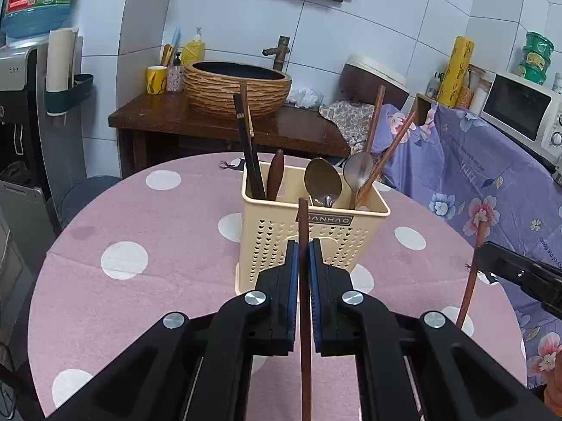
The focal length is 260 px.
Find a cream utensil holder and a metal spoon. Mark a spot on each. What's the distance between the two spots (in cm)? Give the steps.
Cream utensil holder: at (345, 233), depth: about 24.8 cm
Metal spoon: at (321, 179), depth: about 26.3 cm
Gap across the image: about 5.7 cm
Depth gap = 26.3 - 24.8 = 1.5 cm
Distance = sqrt(gap across the image^2 + depth gap^2) = sqrt(5.7^2 + 1.5^2) = 5.9 cm
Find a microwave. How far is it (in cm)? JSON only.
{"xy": [523, 119], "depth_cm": 71.6}
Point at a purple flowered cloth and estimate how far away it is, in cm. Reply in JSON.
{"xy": [454, 164], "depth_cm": 94.4}
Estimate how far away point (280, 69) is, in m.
1.02
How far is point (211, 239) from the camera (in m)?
0.36
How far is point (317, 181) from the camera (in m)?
0.27
